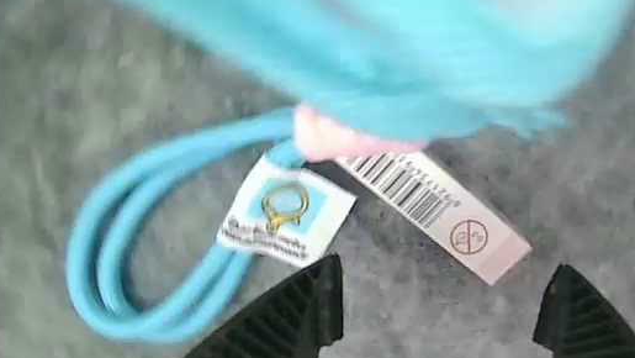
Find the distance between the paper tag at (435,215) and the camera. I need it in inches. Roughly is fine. About 6 inches.
